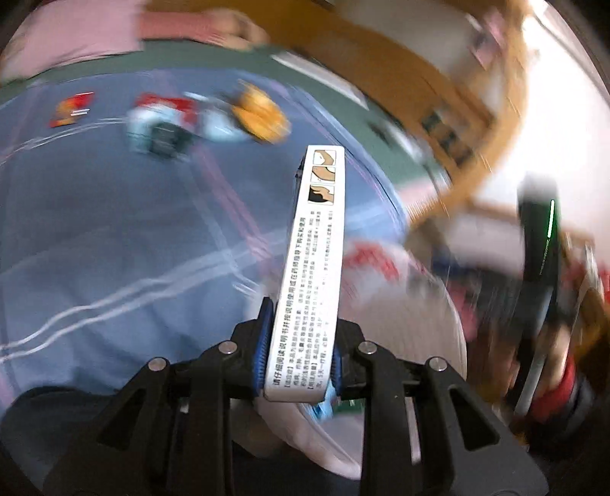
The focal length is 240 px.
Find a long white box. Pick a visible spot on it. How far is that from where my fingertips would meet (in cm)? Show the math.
Where the fingertips would meet: at (295, 306), depth ~ 13.1 cm
Long white box: at (314, 267), depth ~ 10.3 cm
Forward = object depth - fingertip depth = 10.3 - 13.1 = -2.8 cm
Right of the fingertips ~ 0.9 cm
Down from the fingertips ~ -2.5 cm
Distance = sqrt(forward**2 + right**2 + down**2) = sqrt((-2.8)**2 + 0.9**2 + (-2.5)**2) = 3.9 cm
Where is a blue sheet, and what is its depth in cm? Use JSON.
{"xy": [114, 228], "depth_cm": 19.1}
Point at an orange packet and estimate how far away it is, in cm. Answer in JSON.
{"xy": [261, 114], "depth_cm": 36.0}
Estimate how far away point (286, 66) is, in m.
0.87
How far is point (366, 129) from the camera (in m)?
0.74
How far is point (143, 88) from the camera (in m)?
0.34
